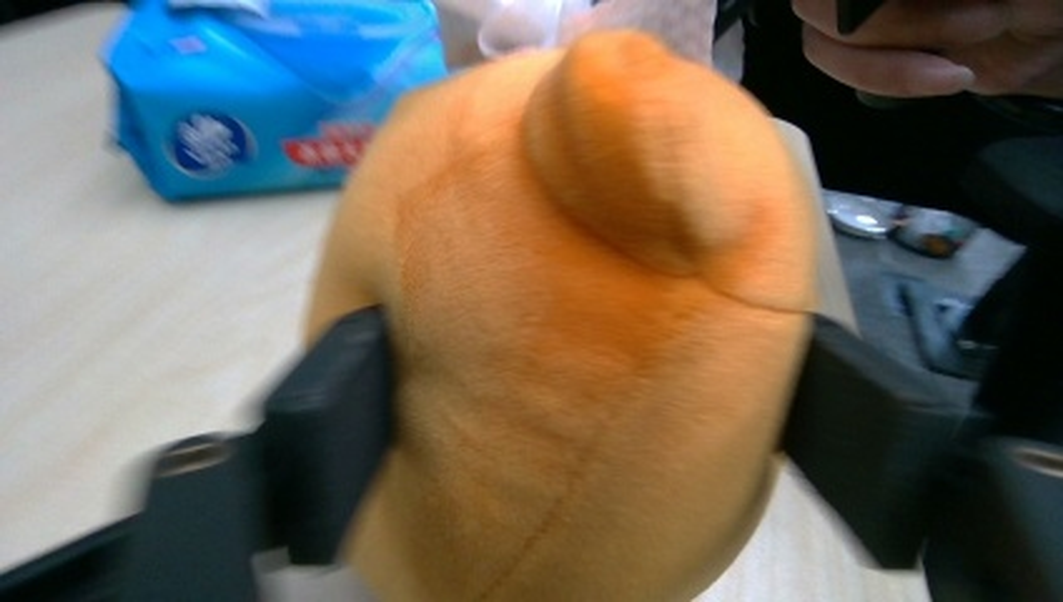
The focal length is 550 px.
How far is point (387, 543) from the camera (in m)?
0.09
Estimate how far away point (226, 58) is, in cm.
24.0
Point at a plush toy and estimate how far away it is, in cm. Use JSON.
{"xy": [565, 364], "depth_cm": 7.4}
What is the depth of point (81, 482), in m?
0.16
